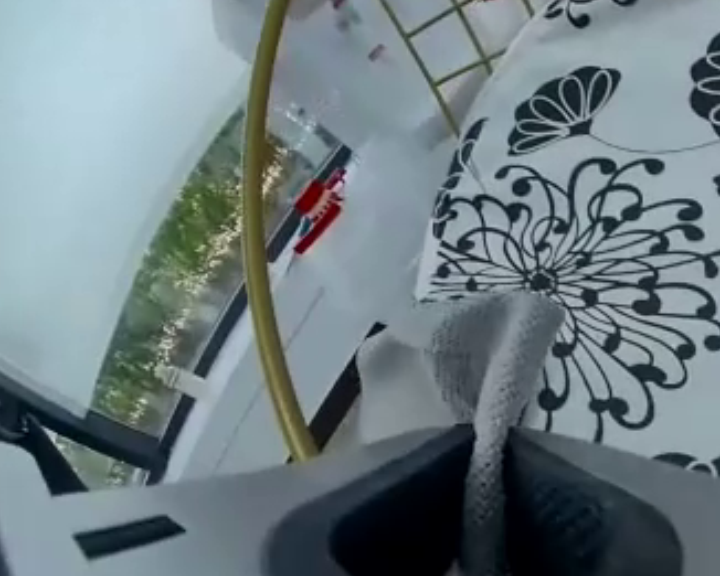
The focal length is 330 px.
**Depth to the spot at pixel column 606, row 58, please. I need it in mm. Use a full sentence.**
The z-distance from the camera to the spot at pixel column 606, row 58 is 112 millimeters.

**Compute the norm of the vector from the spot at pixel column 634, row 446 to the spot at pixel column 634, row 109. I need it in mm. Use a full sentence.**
The spot at pixel column 634, row 446 and the spot at pixel column 634, row 109 are 153 millimeters apart.

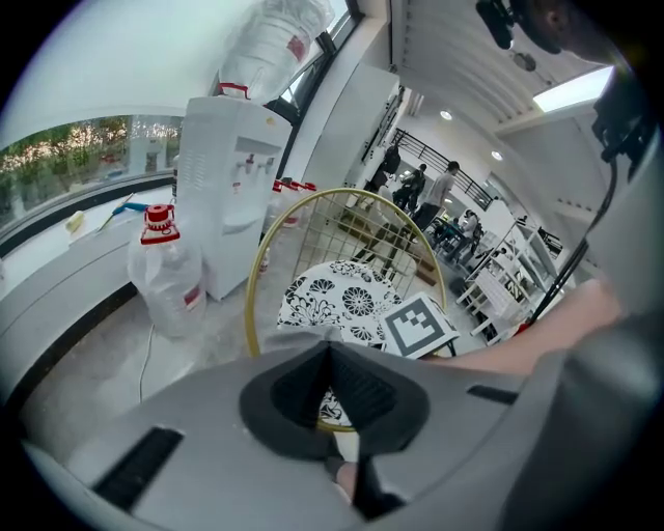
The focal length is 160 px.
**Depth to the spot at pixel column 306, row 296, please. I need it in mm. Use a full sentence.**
The z-distance from the camera to the spot at pixel column 306, row 296 is 345 millimeters.

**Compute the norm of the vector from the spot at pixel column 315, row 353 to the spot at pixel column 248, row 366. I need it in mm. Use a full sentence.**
The spot at pixel column 315, row 353 and the spot at pixel column 248, row 366 are 40 millimeters apart.

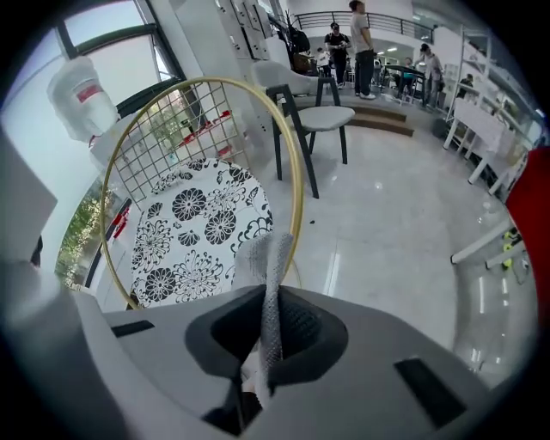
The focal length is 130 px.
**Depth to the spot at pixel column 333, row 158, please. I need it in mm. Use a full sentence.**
The z-distance from the camera to the spot at pixel column 333, row 158 is 1007 millimeters.

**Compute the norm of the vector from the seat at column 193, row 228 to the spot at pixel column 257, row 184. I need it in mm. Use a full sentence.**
The seat at column 193, row 228 and the spot at pixel column 257, row 184 are 183 millimeters apart.

